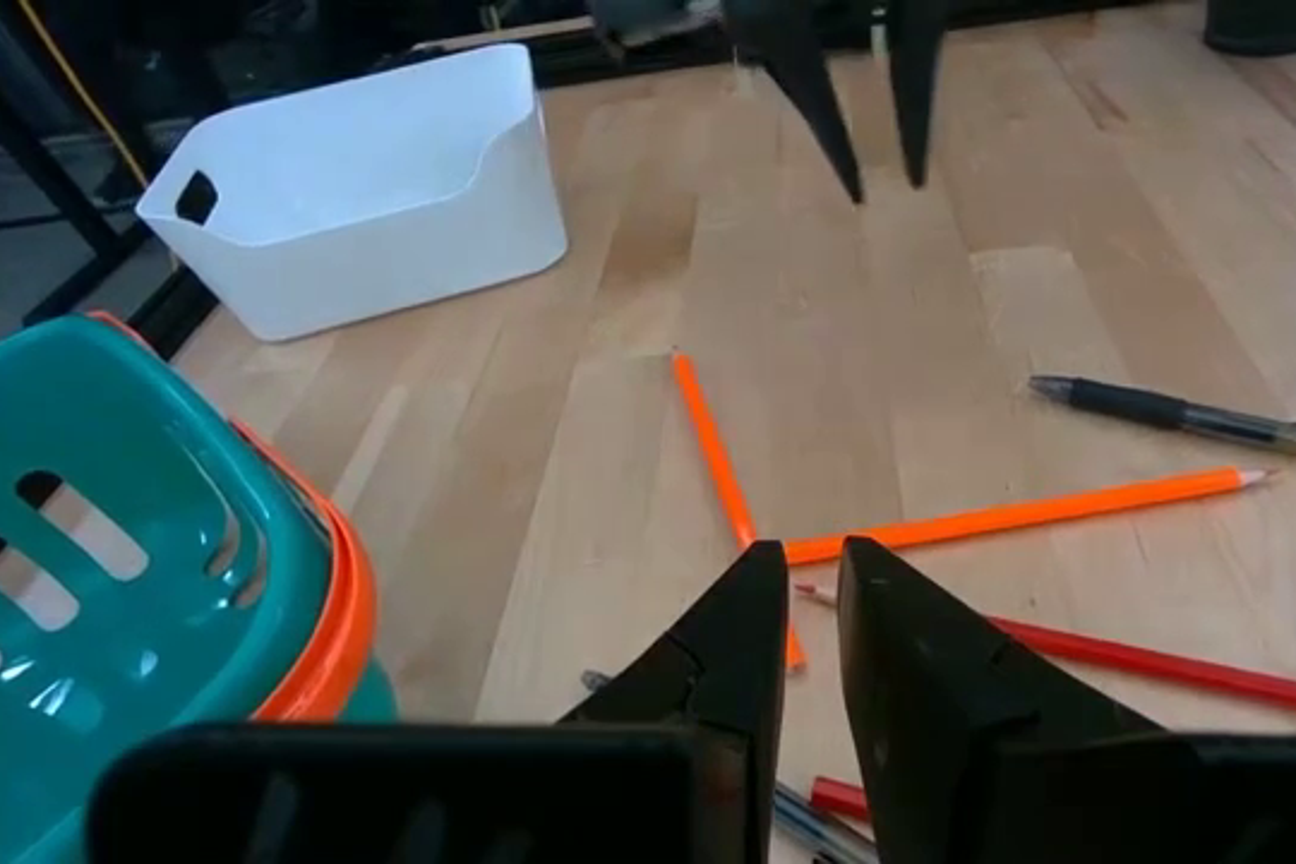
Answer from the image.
**Question:** Is a left pan the correct fix for the white bin near x=418, y=236 being off-centre?
A. no
B. yes
**Answer:** B

**Question:** Is the teal basket near x=174, y=651 closest to the left or right edge of the photo?
A. right
B. left
**Answer:** B

**Question:** To set a cup down right next to the white bin near x=418, y=236, which side of the image should it go on, right or left?
A. left
B. right
**Answer:** A

